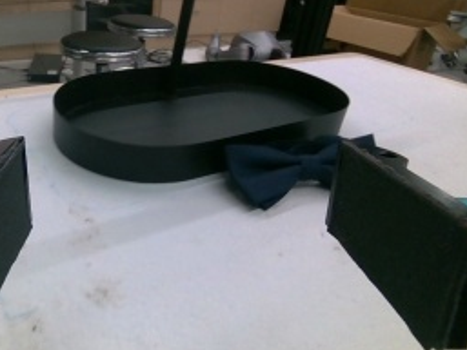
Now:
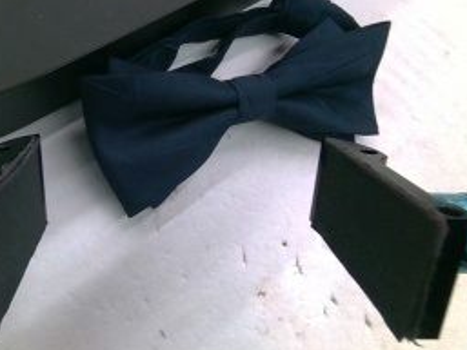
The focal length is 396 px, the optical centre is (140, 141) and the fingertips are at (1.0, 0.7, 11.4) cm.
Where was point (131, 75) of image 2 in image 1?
[247, 146]
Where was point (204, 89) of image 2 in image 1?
[282, 154]
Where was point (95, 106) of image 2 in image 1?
[231, 157]
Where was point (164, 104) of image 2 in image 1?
[263, 158]
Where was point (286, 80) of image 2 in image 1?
[324, 155]
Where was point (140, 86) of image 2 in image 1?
[251, 150]
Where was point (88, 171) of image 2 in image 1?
[226, 195]
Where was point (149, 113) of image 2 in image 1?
[256, 162]
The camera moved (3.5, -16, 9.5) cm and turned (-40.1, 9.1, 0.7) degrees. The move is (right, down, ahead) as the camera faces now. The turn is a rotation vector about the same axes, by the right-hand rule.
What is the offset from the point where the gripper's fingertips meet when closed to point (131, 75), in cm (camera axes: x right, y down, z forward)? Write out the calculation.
In image 1: (247, 146)
Lens distortion: small
Corrected for the turn = (247, 146) rotated by (40.1, -9.1, -0.7) degrees = (198, -180)
Parallax in y = -180 − 75 = -255 px
Pixels from centre = -180 − 141 = -321 px
Depth = (focal length × move down − pixels from centre × move ahead) / parallax = (396 × (-16) − (-321) × 9.5) / (-255) = (-6336 − (-3049.5)) / (-255) = -3286.5 / (-255) = 12.9 cm
Right of the camera = (x − centre x) × depth / focal length = (131 − 140) × 12.9 / 396 = -0.3 cm
Down from the camera = (y − centre y) × depth / focal length = (75 − 141) × 12.9 / 396 = -2.1 cm
From the fingertips = (right, down, depth) − fingertips = (-0.3, -2.1, 12.9) − (1.0, 0.7, 11.4) = (-1.3, -2.8, 1.5) cm
Between the fingers? no
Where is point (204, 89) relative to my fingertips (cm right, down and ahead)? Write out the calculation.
In image 1: (282, 154)
Lens distortion: small
Corrected for the turn = (282, 154) rotated by (40.1, -9.1, -0.7) degrees = (238, -165)
Parallax in y = -165 − 89 = -254 px
Pixels from centre = -165 − 141 = -306 px
Depth = (focal length × move down − pixels from centre × move ahead) / parallax = (396 × (-16) − (-306) × 9.5) / (-254) = (-6336 − (-2907)) / (-254) = -3429 / (-254) = 13.5 cm
Right of the camera = (x − centre x) × depth / focal length = (204 − 140) × 13.5 / 396 = 2.2 cm
Down from the camera = (y − centre y) × depth / focal length = (89 − 141) × 13.5 / 396 = -1.8 cm
From the fingertips = (right, down, depth) − fingertips = (2.2, -1.8, 13.5) − (1.0, 0.7, 11.4) = (1.2, -2.5, 2.1) cm
Between the fingers? no
